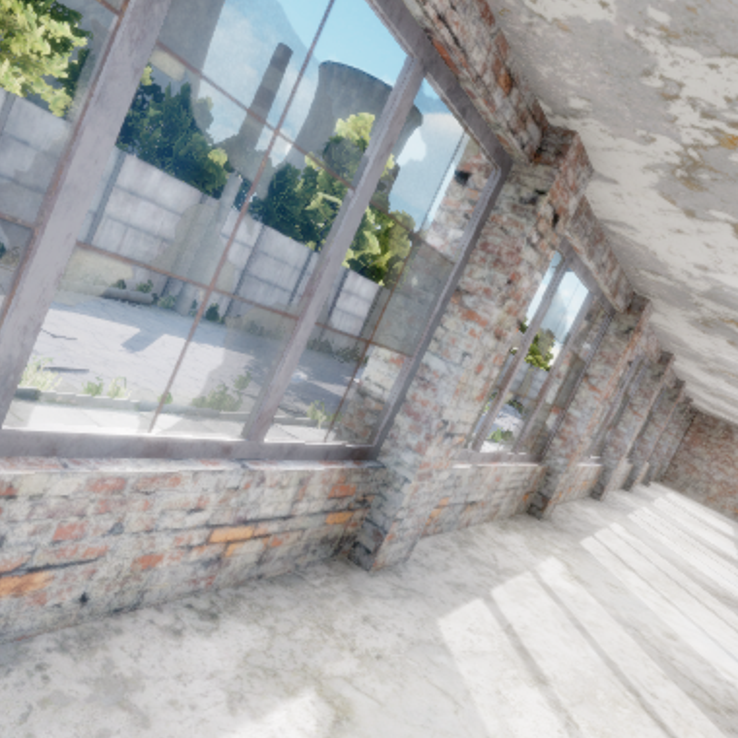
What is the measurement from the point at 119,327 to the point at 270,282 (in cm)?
1024

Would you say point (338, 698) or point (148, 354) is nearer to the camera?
point (338, 698)

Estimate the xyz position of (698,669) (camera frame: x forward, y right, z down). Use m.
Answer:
(5.08, 2.86, 2.60)

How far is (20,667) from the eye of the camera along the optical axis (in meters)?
2.26

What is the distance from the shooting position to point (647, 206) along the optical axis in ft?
15.0

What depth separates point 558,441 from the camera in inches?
317

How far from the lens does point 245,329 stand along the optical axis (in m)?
22.7

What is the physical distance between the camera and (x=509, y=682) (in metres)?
3.55

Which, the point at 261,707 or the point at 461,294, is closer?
the point at 261,707

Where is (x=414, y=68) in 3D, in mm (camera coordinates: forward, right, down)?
(2951, 229, -1402)

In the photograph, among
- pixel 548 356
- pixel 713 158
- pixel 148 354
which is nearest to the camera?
pixel 713 158

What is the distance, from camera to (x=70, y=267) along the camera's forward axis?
17966mm

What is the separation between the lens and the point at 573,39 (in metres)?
2.92

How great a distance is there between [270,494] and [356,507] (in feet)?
3.22

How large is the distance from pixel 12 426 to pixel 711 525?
61.4ft

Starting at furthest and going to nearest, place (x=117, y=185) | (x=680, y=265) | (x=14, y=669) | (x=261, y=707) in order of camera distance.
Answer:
(x=117, y=185) → (x=680, y=265) → (x=261, y=707) → (x=14, y=669)

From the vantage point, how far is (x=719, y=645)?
5998 millimetres

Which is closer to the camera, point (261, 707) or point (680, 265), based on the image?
point (261, 707)

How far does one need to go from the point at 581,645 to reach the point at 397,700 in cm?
222

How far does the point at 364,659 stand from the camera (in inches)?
125

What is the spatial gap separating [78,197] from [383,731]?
242 centimetres

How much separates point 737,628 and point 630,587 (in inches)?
62.4

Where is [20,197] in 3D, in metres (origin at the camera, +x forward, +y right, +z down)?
(16.26, -8.53, -4.22)
